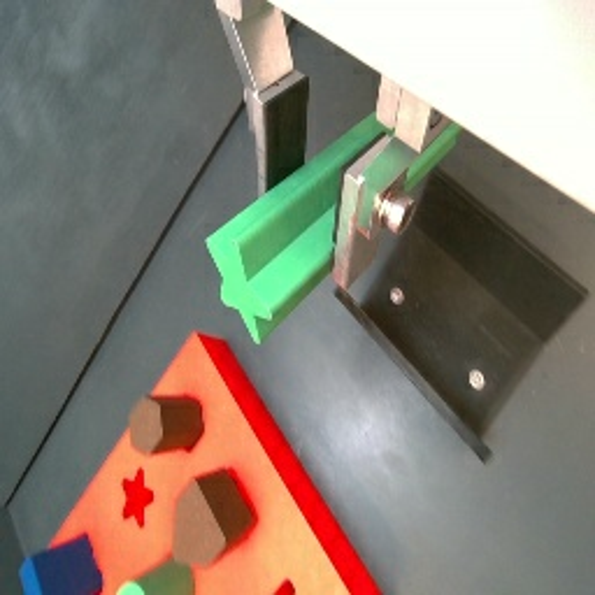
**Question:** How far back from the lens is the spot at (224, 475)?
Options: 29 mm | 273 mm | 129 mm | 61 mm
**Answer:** 273 mm

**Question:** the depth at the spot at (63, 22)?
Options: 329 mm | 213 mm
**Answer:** 329 mm

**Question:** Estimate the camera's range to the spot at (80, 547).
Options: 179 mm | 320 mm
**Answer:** 320 mm

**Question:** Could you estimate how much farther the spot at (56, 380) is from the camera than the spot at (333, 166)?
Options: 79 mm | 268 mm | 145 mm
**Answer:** 268 mm

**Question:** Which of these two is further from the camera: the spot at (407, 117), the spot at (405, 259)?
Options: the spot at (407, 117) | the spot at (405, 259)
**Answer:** the spot at (405, 259)

